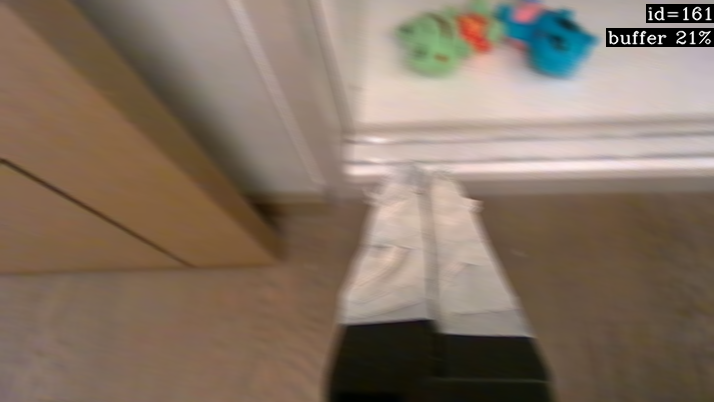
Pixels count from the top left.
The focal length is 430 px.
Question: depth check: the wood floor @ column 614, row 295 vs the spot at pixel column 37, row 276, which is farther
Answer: I'd go with the spot at pixel column 37, row 276.

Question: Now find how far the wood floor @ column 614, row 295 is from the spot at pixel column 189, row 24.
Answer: It's about 0.710 m.

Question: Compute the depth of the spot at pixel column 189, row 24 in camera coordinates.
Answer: 0.407 m from the camera.

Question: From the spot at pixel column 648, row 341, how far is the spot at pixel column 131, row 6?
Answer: They're about 0.801 m apart.

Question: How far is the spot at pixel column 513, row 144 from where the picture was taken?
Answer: 0.725 m from the camera.

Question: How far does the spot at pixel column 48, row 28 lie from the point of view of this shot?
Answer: It's 0.277 m away.

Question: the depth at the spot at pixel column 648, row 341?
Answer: About 0.637 m from the camera.

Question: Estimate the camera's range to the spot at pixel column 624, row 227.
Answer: About 0.713 m from the camera.

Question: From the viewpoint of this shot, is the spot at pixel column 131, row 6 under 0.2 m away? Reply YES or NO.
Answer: NO

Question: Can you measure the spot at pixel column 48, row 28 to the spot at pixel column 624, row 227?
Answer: Straight line: 0.805 m.

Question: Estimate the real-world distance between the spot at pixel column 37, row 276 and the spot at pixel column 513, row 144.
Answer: That's roughly 0.907 m.

